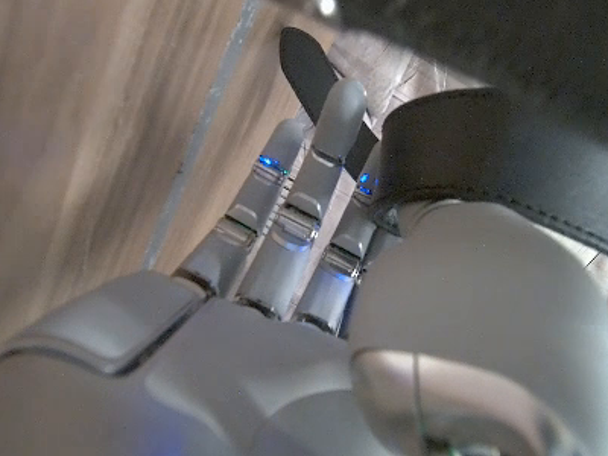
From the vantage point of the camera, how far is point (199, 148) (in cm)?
21.9

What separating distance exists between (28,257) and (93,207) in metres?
0.03

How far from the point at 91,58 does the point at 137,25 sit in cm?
2.0

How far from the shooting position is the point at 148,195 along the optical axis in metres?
0.19

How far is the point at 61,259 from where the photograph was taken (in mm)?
146

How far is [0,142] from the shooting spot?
0.313ft

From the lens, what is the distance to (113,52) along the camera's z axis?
0.376ft

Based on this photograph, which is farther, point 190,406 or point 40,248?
point 40,248

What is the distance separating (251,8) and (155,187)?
102mm

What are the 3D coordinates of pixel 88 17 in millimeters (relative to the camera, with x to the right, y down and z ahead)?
(-60, -54, 100)

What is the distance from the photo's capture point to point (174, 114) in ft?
0.56

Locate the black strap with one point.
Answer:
(558, 128)

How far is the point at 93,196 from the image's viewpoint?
14.5 cm

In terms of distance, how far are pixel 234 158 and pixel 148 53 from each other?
0.17 metres

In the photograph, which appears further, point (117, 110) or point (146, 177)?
point (146, 177)

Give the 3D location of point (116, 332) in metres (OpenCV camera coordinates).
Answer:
(-0.034, 0.018, 0.062)

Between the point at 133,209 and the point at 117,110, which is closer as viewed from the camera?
the point at 117,110

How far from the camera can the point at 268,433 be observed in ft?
0.18
